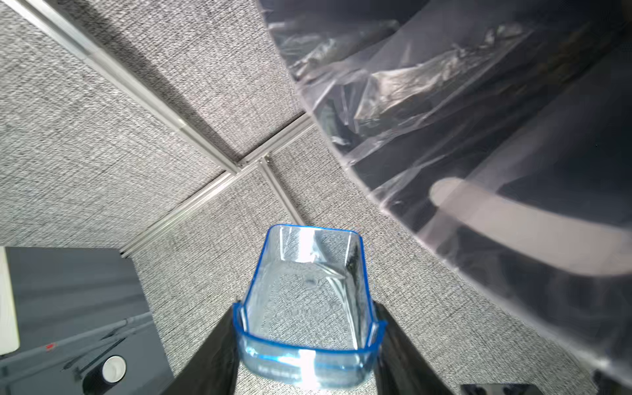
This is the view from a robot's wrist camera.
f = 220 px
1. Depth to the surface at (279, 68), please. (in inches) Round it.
23
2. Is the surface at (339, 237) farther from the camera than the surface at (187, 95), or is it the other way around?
surface at (187, 95)
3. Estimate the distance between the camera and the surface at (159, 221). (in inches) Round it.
31
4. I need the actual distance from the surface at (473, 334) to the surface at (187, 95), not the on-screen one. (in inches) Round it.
37
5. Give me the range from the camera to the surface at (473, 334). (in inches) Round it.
24
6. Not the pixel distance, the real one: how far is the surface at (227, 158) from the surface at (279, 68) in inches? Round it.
12
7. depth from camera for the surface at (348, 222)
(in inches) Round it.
28
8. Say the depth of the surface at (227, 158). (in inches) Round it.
27
